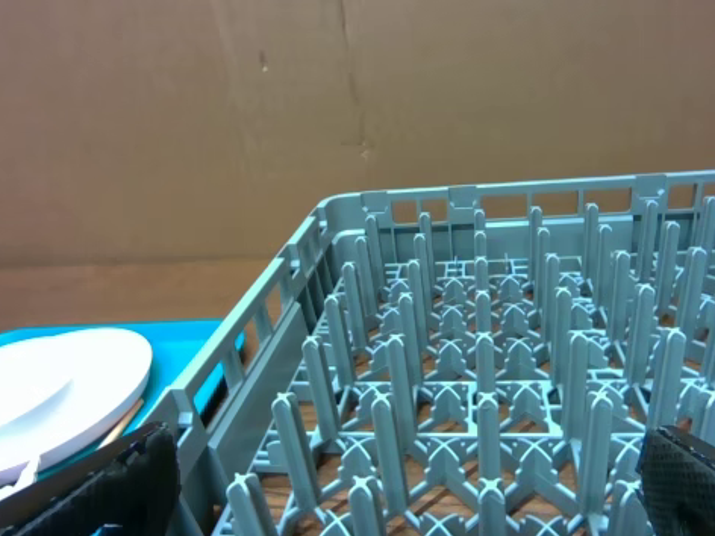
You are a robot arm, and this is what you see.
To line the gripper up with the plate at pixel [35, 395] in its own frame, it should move 27 cm to the left and 15 cm down.
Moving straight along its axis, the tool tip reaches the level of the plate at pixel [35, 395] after 20 cm.
